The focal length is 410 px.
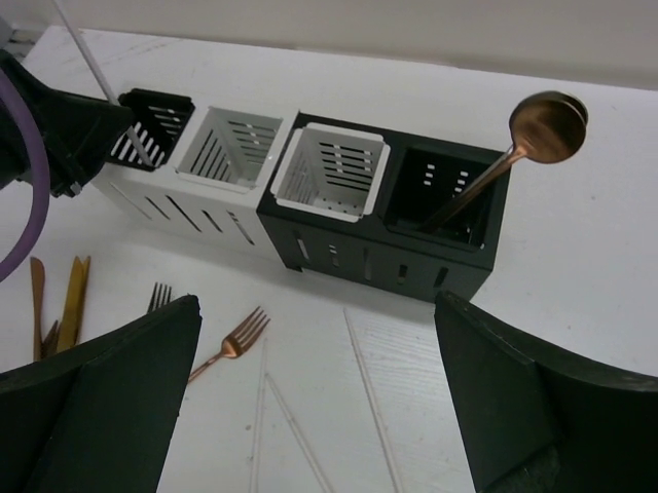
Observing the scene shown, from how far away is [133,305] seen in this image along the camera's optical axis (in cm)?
44.7

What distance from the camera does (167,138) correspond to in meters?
0.450

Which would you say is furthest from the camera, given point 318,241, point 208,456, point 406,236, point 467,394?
point 208,456

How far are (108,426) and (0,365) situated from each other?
471 millimetres

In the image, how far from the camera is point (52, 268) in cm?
47.6

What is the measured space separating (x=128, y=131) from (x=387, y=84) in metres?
0.330

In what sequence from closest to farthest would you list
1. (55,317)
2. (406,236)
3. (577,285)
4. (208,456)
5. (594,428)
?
(594,428) → (406,236) → (208,456) → (577,285) → (55,317)

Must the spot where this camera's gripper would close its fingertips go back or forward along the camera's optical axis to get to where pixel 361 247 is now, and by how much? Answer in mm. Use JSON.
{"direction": "forward", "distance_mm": 175}

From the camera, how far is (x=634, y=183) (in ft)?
1.469

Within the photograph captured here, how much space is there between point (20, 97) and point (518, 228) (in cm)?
44.2

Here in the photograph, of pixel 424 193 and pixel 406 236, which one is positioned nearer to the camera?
pixel 406 236

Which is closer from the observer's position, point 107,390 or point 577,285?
point 107,390

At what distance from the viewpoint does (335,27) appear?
54.1 centimetres

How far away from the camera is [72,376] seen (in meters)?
0.078

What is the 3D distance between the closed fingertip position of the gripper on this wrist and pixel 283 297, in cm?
29.0

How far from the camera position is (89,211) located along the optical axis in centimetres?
50.4

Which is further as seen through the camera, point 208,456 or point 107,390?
point 208,456

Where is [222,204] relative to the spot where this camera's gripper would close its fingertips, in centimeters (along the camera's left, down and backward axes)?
(8.7, -5.7, -19.5)

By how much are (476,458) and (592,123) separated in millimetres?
510

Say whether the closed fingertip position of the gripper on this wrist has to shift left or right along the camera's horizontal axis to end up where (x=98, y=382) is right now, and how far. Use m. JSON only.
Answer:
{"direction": "left", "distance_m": 0.044}

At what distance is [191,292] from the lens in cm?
44.7

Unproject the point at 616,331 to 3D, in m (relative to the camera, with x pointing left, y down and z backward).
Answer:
(-0.275, 0.079, -0.388)

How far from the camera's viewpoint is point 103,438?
0.283 ft

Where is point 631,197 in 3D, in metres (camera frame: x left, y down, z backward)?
(-0.330, -0.057, -0.441)

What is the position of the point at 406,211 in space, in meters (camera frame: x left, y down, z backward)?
(-0.078, -0.040, -0.422)

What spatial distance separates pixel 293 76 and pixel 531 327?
435 mm

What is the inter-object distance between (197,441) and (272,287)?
166mm
